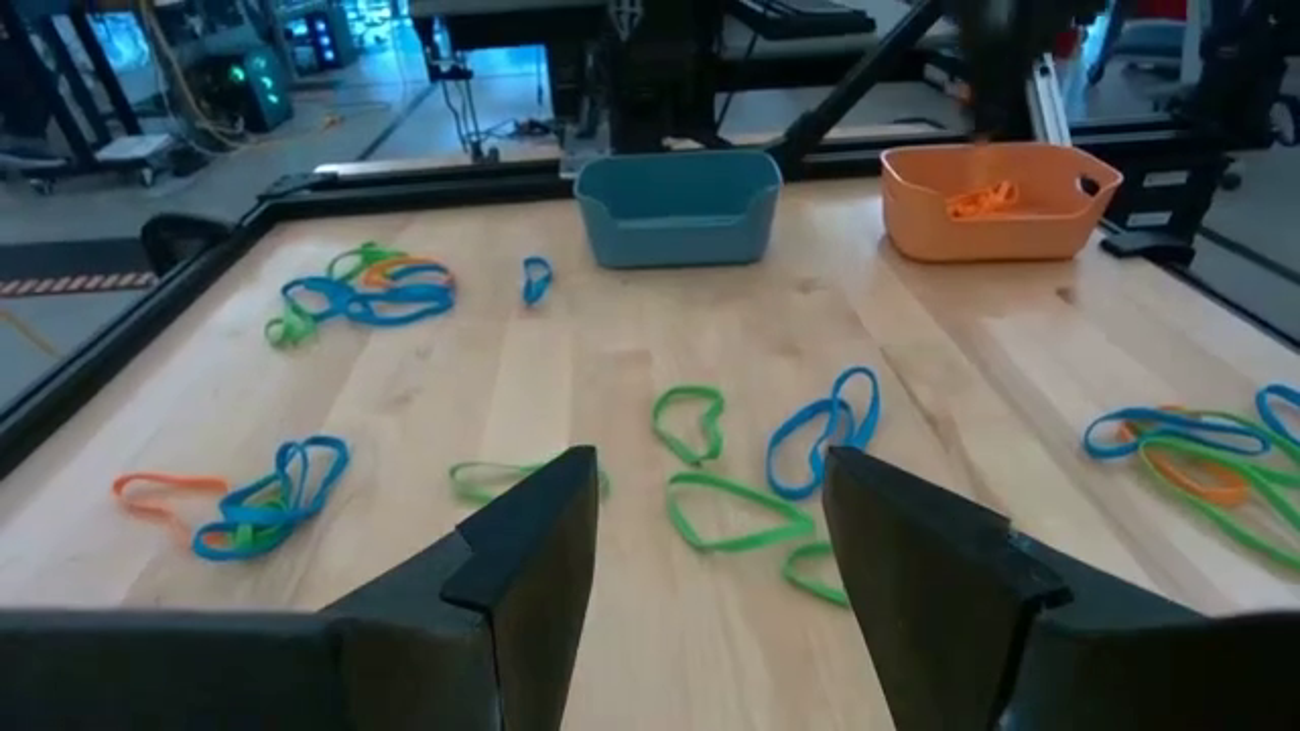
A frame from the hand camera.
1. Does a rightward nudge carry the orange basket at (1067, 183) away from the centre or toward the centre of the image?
Away from the centre.
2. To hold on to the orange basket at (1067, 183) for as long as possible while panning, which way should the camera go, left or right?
Right.
